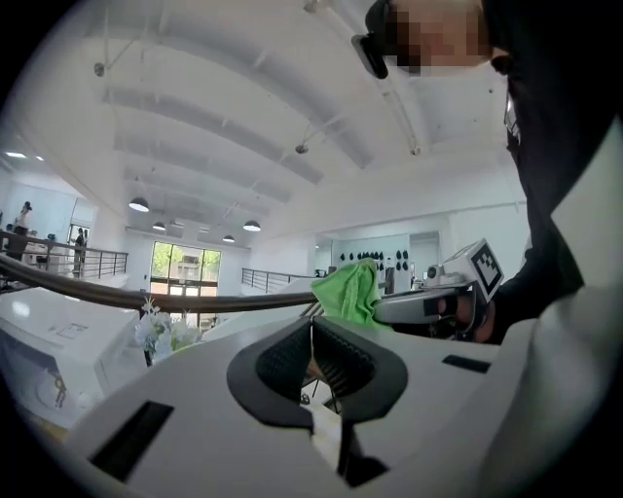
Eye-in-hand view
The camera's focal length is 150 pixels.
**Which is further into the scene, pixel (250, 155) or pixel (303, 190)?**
pixel (303, 190)

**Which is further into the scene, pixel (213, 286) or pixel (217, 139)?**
pixel (213, 286)

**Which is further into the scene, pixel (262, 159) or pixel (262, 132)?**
pixel (262, 159)

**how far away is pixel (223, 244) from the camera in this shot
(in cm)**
578 cm

